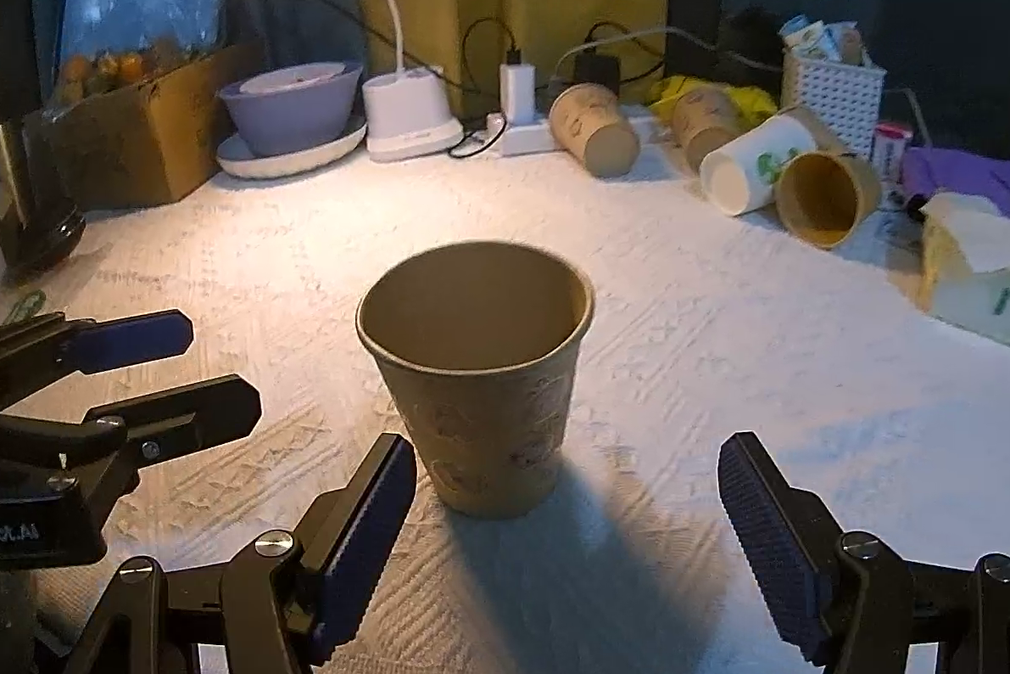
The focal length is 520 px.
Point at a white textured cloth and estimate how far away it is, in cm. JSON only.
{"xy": [744, 356], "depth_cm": 25.8}
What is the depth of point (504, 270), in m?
0.187
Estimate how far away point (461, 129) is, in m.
0.529
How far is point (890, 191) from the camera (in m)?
0.442
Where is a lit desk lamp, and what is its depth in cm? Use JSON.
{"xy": [404, 109], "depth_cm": 51.5}
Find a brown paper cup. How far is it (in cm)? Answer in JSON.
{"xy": [479, 381], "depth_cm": 13.3}
